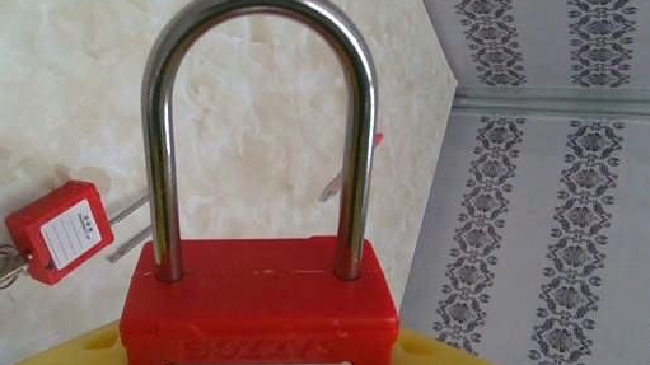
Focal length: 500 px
- If this image were projected onto a thin translucent screen, which side of the padlock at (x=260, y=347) would the red plastic block at (x=62, y=229) seem to be on, right or left, to someone standing beside the projector?
= left
- Viewed upside down, would the steel shackle look lower in the photo than the padlock?
= yes
- To put a marker next to the red plastic block at (x=62, y=229) on the side farthest from the padlock, should it go on the left or right of the red plastic block at (x=62, y=229) in the photo?
= left
- If depth is the z coordinate along the optical axis, pointing away from the lens, is the depth of the red plastic block at (x=62, y=229) higher than that of the padlock?
= yes
- A robot must reject the incorrect claim about distance to the camera. Which does it reject: the padlock is nearer or the red plastic block at (x=62, y=229) is nearer?
= the red plastic block is nearer
